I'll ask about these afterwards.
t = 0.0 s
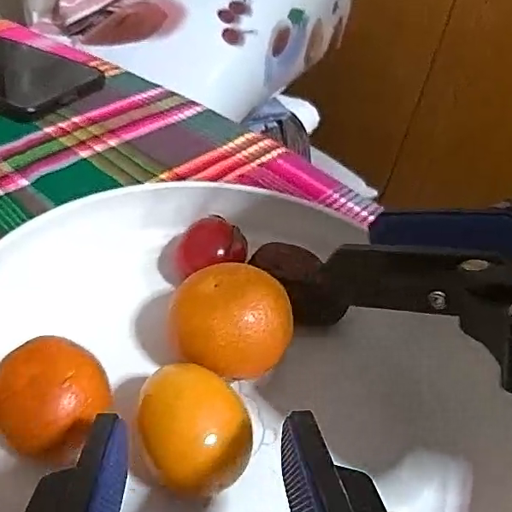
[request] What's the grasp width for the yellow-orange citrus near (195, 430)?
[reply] roughly 30 mm
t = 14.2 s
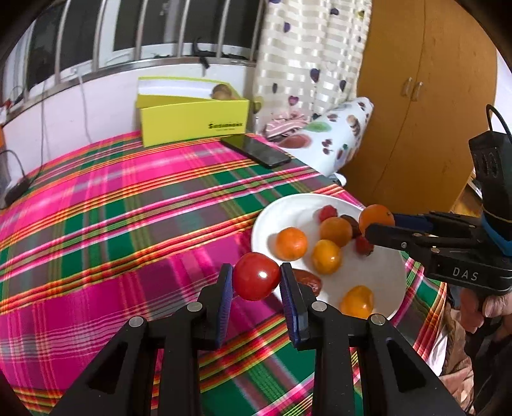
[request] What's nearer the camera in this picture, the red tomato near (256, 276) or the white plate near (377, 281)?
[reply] the red tomato
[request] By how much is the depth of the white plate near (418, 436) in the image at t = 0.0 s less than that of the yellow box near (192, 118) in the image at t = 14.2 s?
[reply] 230 mm
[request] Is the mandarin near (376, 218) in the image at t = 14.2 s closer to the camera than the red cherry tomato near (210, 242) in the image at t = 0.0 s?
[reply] yes
